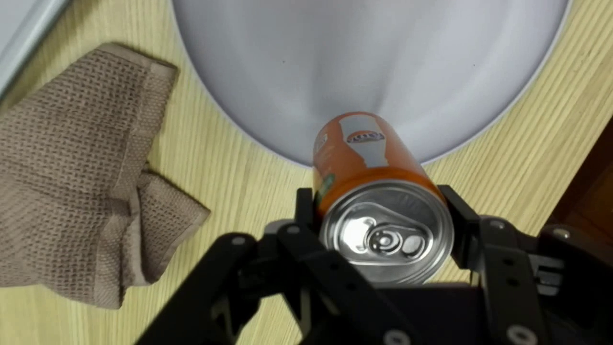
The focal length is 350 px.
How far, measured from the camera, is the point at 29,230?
0.832 ft

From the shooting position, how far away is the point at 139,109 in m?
0.27

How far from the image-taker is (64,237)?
0.26 m

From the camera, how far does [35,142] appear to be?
246mm

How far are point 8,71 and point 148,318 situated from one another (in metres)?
0.27

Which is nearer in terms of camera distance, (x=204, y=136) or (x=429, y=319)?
(x=429, y=319)

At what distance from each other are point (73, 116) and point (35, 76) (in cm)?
5.4

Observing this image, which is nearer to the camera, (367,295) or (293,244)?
(367,295)

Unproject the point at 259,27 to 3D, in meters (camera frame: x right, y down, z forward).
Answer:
(-0.036, -0.100, 0.249)

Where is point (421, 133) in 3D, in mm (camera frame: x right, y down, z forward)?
(90, -28, 283)

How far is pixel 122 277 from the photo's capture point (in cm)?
29.1

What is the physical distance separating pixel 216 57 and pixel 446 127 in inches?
7.26

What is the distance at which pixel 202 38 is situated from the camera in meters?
0.25

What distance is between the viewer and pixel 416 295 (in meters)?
0.09

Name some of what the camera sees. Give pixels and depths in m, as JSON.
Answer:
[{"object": "plate", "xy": [431, 72], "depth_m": 0.264}, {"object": "orange can", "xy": [378, 191], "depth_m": 0.135}, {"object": "brown cloth", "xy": [96, 191], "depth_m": 0.262}]

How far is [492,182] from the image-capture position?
12.24 inches

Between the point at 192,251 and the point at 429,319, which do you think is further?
the point at 192,251

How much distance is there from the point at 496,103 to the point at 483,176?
0.231 feet
